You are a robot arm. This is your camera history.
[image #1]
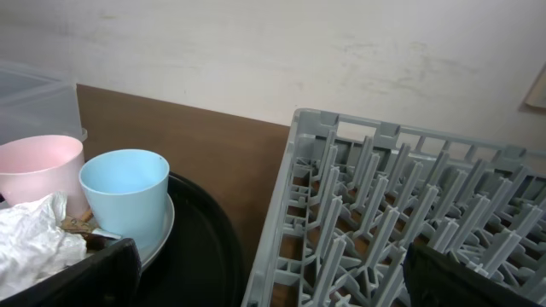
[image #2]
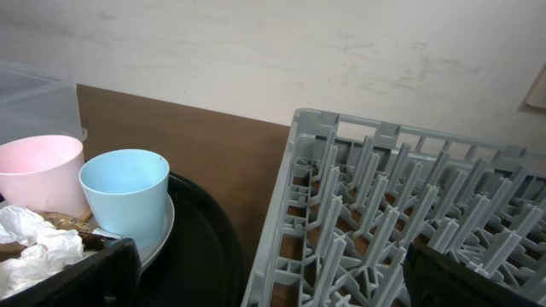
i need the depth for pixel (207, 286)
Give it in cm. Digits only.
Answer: 26.1
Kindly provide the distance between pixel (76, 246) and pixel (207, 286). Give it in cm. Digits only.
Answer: 11.7
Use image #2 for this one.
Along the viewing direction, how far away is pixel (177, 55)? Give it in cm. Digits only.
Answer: 62.0
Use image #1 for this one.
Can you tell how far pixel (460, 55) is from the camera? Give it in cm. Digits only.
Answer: 49.7
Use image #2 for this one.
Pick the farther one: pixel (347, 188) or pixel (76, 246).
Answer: pixel (347, 188)
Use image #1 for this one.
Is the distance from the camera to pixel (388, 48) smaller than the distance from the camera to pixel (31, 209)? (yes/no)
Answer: no
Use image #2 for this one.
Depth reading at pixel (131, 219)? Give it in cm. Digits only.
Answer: 24.9
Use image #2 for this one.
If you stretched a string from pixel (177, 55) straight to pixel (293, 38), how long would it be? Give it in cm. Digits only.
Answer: 26.5
